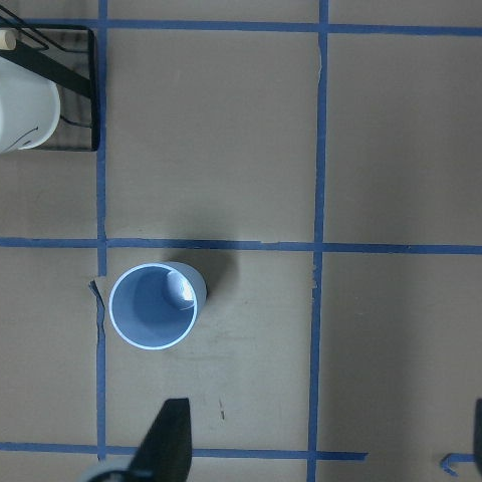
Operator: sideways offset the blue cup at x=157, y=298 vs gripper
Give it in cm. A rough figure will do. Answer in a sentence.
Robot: The lateral shift required before the jaws line up with the blue cup at x=157, y=298 is 16 centimetres left.
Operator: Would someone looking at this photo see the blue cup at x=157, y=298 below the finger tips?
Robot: No.
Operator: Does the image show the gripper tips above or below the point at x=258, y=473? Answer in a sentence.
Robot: In the image, the gripper tips are above the point at x=258, y=473.
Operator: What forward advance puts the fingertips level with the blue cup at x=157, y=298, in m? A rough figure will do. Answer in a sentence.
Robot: Moving straight along its axis, the tool tip reaches the level of the blue cup at x=157, y=298 after 0.35 metres.
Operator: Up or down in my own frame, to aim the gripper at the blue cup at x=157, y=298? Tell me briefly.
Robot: Move the gripper down.
